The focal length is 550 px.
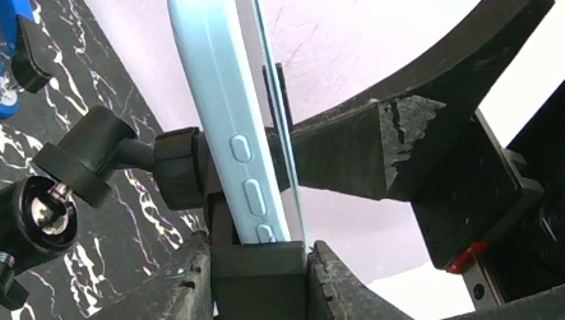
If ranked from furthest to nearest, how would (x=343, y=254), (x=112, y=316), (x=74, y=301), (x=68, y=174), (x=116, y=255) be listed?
1. (x=343, y=254)
2. (x=116, y=255)
3. (x=74, y=301)
4. (x=68, y=174)
5. (x=112, y=316)

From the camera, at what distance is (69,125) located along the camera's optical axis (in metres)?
0.55

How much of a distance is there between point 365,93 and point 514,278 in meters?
0.09

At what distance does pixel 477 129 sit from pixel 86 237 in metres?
0.40

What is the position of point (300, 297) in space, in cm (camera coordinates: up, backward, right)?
(-3.3, -13.0, 0.4)

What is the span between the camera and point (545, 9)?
0.19m

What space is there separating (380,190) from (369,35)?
45.0 cm

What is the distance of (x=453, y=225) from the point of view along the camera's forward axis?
0.21m

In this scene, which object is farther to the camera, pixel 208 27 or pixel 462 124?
pixel 462 124

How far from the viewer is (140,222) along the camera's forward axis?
0.59 m

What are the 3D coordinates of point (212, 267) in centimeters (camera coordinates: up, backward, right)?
(-2.5, -12.8, -1.6)

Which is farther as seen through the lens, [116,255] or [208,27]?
[116,255]

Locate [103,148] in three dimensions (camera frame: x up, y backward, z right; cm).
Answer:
(0.4, -17.3, -5.6)

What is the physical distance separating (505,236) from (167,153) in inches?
4.86

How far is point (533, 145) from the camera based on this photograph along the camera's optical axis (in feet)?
0.65

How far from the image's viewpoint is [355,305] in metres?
0.09

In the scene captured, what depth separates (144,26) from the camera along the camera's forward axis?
0.69 metres

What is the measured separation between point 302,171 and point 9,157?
34.2 cm

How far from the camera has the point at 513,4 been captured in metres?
0.19

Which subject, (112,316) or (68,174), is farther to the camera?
(68,174)

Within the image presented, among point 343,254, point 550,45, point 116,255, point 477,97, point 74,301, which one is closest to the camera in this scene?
point 477,97

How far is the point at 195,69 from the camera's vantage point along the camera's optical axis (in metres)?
0.10
